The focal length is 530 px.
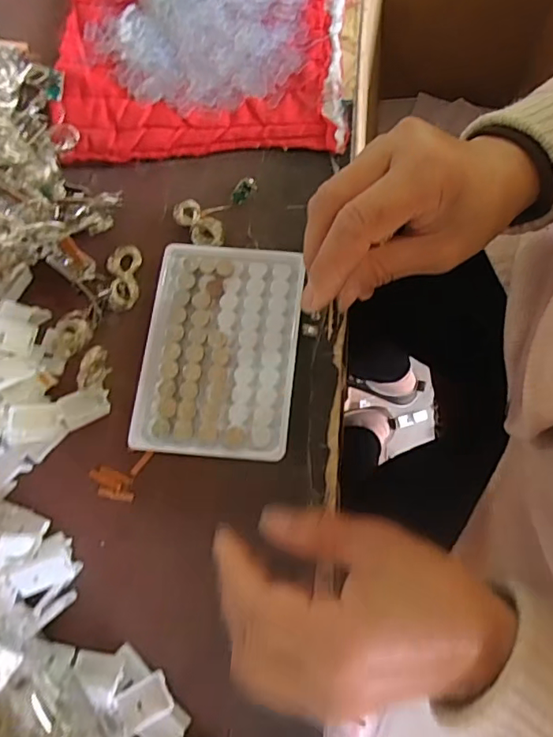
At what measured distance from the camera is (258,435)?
339 millimetres

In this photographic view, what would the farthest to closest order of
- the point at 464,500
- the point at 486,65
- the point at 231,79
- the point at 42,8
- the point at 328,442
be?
the point at 486,65 > the point at 464,500 > the point at 42,8 > the point at 231,79 > the point at 328,442

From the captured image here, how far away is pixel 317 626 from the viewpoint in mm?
237

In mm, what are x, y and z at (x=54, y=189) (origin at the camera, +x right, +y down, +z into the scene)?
(-149, -125, 372)

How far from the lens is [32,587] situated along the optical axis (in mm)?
332

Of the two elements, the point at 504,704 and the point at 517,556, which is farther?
the point at 517,556

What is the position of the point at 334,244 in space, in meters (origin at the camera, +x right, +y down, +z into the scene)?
(0.025, -0.054, 0.218)

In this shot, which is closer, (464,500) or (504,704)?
(504,704)

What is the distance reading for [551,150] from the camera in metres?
0.246

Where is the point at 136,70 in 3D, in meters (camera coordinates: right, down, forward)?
(-0.103, -0.223, 0.380)

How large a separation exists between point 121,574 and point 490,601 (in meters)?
0.211

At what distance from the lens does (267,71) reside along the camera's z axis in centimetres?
37.0

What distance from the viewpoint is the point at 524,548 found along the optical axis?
405 mm

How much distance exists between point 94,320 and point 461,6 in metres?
0.840

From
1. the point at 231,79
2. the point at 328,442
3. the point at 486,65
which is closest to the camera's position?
the point at 328,442

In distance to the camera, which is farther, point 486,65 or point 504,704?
point 486,65

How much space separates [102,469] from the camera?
0.361m

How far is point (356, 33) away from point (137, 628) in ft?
1.402

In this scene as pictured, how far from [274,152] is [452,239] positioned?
0.187 m

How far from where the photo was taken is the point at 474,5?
0.776 meters

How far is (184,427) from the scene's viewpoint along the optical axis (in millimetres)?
345

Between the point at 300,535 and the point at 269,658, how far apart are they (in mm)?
50

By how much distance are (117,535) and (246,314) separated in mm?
150
